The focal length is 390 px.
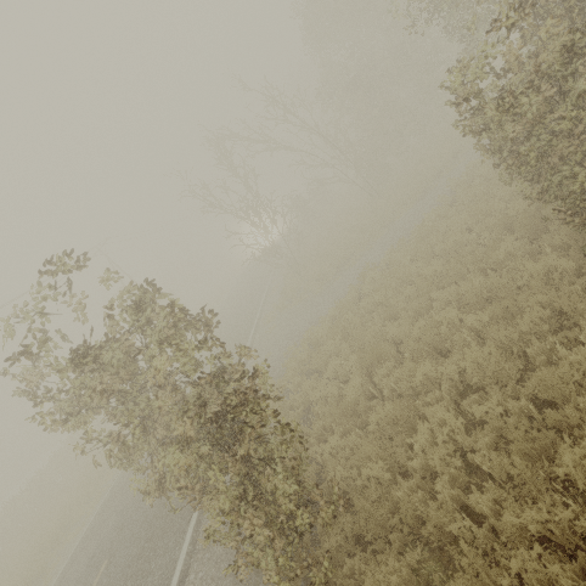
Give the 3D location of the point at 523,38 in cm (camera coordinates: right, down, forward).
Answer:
(445, -494, 758)

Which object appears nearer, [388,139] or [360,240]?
[360,240]

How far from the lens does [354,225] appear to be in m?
22.9

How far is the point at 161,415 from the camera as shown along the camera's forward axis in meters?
7.41

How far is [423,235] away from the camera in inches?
536

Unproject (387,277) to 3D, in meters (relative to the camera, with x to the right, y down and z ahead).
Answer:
(2.96, -0.51, 12.45)

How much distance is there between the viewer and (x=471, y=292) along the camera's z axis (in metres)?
8.47

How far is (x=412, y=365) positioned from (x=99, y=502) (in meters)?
15.7

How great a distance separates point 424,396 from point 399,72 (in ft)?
75.8

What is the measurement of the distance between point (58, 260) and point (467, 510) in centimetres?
708

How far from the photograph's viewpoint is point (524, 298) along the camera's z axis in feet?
23.6

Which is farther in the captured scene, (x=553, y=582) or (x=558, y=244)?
(x=558, y=244)

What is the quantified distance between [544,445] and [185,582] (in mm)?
7438

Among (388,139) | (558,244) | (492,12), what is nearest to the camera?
(558,244)

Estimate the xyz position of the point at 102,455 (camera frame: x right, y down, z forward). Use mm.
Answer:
(-10827, 9180, 21947)

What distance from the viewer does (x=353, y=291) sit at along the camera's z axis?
14.0 m

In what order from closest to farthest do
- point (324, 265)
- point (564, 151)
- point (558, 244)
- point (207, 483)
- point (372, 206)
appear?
point (564, 151), point (207, 483), point (558, 244), point (324, 265), point (372, 206)

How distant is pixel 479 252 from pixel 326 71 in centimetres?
2316

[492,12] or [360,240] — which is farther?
[360,240]

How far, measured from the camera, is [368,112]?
24.9 m

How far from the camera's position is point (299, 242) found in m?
22.7

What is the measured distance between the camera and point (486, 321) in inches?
317
